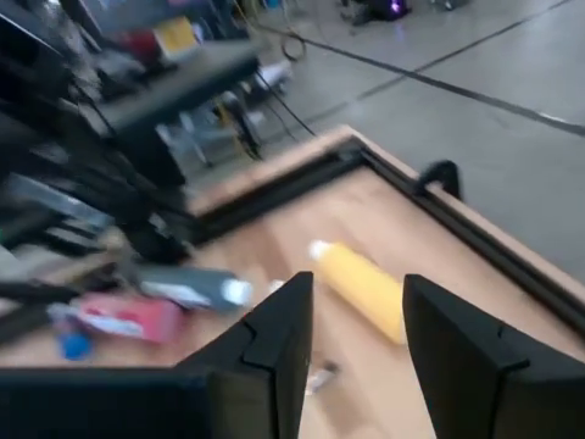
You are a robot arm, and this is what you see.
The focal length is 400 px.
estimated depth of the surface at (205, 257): 61.0 cm
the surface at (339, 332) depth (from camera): 41.7 cm
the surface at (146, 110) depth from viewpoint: 87.2 cm
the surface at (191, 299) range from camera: 49.1 cm
